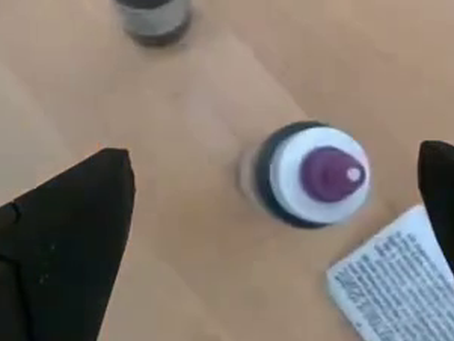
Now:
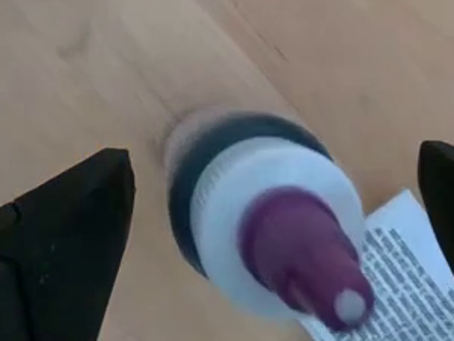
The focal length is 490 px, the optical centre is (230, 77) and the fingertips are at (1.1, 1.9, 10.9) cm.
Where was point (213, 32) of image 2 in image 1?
[271, 86]
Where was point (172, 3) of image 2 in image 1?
[244, 66]
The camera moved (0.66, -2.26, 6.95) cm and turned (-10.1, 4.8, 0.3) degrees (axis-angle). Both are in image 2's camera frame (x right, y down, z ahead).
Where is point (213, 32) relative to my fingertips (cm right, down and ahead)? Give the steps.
Same point in image 1: (271, 86)
Lens distortion: small
Corrected for the turn = (271, 86) rotated by (10.1, -4.8, -0.3) degrees = (230, -1)
Shift in y = -1 − 32 = -33 px
Pixels from centre = -1 − 77 = -78 px
Depth = (focal length × move down − pixels from centre × move ahead) / shift = (490 × (-2.26) − (-78) × 6.95) / (-33) = (-1107.4 − (-542.1)) / (-33) = -565.3 / (-33) = 17.1 cm
Right of the camera = (x − centre x) × depth / focal length = (213 − 230) × 17.1 / 490 = -0.6 cm
Down from the camera = (y − centre y) × depth / focal length = (32 − 77) × 17.1 / 490 = -1.6 cm
Offset = (right, down, depth) − fingertips = (-0.6, -1.6, 17.1) − (1.1, 1.9, 10.9) = (-1.7, -3.5, 6.2) cm
Would the fingertips close on that exact spot? no
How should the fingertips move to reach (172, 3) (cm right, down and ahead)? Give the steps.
Same point in image 1: (244, 66)
Lens distortion: small
Corrected for the turn = (244, 66) rotated by (10.1, -4.8, -0.3) degrees = (202, -22)
Shift in x = 202 − 172 = 30 px
Pixels from centre = 202 − 230 = -28 px
Depth = (focal length × move right − pixels from centre × move ahead) / shift = (490 × 0.66 − (-28) × 6.95) / 30 = (323.4 − (-194.6)) / 30 = 518 / 30 = 17.3 cm
Right of the camera = (x − centre x) × depth / focal length = (172 − 230) × 17.3 / 490 = -2.0 cm
Down from the camera = (y − centre y) × depth / focal length = (3 − 77) × 17.3 / 490 = -2.6 cm
Offset = (right, down, depth) − fingertips = (-2.0, -2.6, 17.3) − (1.1, 1.9, 10.9) = (-3.1, -4.5, 6.4) cm
Would the fingertips close on that exact spot? no
